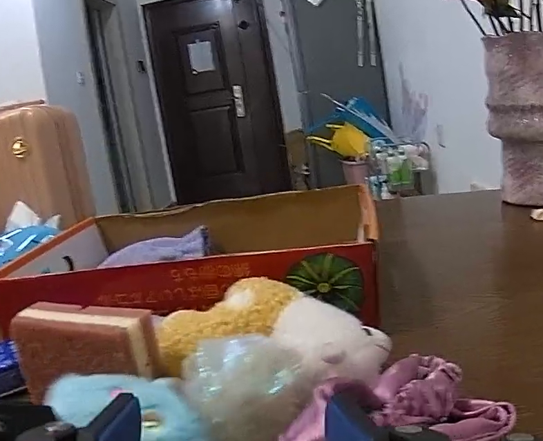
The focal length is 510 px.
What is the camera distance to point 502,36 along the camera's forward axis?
0.600 meters

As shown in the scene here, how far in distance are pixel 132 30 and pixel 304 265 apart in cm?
460.4

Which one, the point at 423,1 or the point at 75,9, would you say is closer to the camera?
the point at 423,1

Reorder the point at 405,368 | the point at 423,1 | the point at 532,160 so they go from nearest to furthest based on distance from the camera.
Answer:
the point at 405,368, the point at 532,160, the point at 423,1

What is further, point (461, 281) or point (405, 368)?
point (461, 281)

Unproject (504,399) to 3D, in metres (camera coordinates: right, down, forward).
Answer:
(0.131, 0.095, 0.252)

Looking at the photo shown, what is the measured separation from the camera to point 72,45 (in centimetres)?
311.8

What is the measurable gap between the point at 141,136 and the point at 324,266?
4207 mm

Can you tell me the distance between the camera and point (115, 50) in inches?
157.76

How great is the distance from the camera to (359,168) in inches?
105.09

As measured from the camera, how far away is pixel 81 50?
3285mm

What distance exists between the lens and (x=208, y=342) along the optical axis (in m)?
0.251

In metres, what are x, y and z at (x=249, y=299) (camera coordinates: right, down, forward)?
(-0.013, 0.047, 0.306)

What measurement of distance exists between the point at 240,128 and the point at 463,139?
3.356 m

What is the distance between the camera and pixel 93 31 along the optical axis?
11.926 ft

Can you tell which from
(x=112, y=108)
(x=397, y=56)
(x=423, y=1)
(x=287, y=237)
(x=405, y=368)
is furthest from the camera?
(x=112, y=108)

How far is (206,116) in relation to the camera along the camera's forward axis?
15.781 ft

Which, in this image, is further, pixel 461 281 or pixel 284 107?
pixel 284 107

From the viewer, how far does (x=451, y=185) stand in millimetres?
1861

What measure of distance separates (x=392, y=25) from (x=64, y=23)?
206.0 cm

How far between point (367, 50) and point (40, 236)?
2766 mm

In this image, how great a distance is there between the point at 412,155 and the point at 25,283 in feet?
6.226

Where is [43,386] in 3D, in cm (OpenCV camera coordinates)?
(-14.2, 10.1, 28.5)
